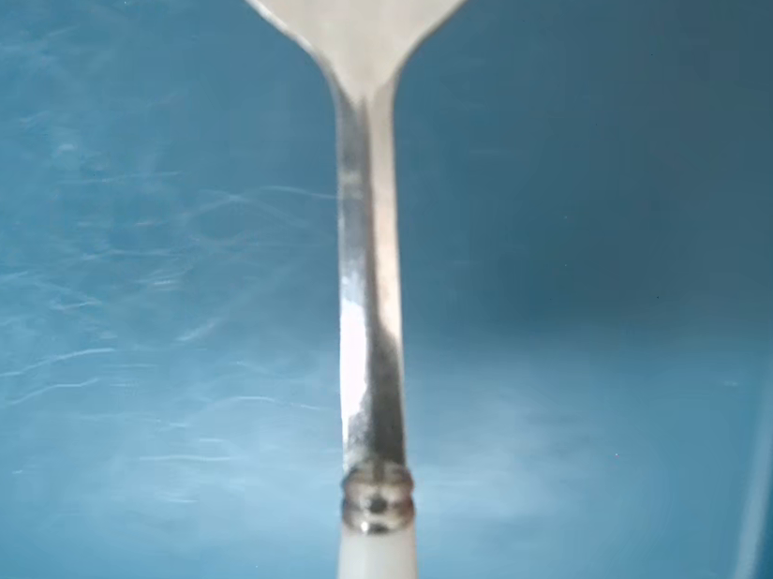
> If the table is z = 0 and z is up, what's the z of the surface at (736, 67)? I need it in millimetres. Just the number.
0
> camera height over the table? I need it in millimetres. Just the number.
166
